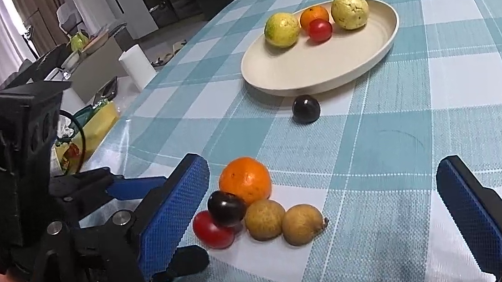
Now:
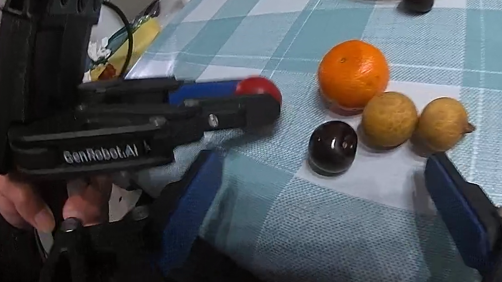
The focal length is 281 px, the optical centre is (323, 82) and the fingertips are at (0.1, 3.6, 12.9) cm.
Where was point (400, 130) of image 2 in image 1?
[267, 228]
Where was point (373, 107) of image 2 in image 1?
[249, 212]
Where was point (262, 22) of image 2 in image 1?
[193, 126]
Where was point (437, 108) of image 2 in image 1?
[290, 215]
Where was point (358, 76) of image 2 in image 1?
[242, 188]
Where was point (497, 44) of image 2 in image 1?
[366, 149]
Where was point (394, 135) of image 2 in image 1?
[263, 232]
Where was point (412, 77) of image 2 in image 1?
[292, 182]
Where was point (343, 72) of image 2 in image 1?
[232, 185]
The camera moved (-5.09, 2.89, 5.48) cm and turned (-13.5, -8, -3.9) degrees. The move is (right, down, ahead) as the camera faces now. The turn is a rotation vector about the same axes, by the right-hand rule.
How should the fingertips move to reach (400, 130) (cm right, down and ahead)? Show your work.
Same point in image 1: (267, 228)
Lens distortion: too large to triangulate
Depth ≈ 12.2 cm
Right of the camera ≈ 3.5 cm
Down from the camera ≈ 2.2 cm
Offset = (right, down, depth) - fingertips = (3.5, 2.2, 12.2) - (0.1, 3.6, 12.9) = (3.4, -1.4, -0.7) cm
If I closed now, would that point be between the fingertips? maybe
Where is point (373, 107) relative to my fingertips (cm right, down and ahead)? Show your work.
Same point in image 1: (249, 212)
Lens distortion: too large to triangulate
Depth ≈ 12.8 cm
Right of the camera = (x - centre x) · depth / focal length = (373 - 323) · 12.8 / 281 = 2.3 cm
Down from the camera = (y - centre y) · depth / focal length = (107 - 82) · 12.8 / 281 = 1.1 cm
Offset = (right, down, depth) - fingertips = (2.3, 1.1, 12.8) - (0.1, 3.6, 12.9) = (2.2, -2.5, -0.1) cm
If I closed now, would that point be between the fingertips? no
